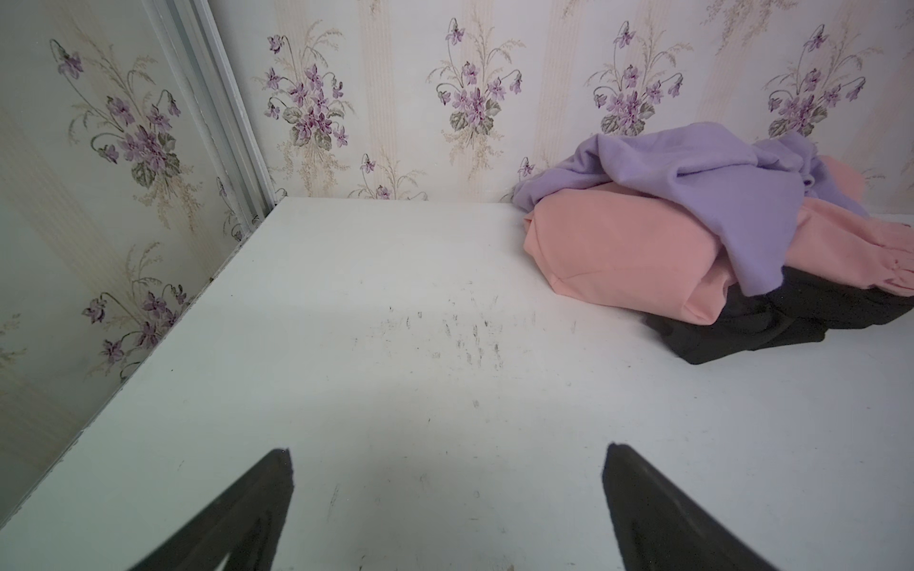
**Horizontally, does moving the gripper right lead toward the cloth at <791, 316>?
(A) No (B) Yes**
(B) Yes

**In this photo, would you say the cloth at <791, 316> is down or up from the lilac-purple garment at <740, 185>?
(A) down (B) up**
(A) down

**Should a helper move the lilac-purple garment at <740, 185> left or right, as seen here, to put it in line with the gripper?
(A) left (B) right**
(A) left

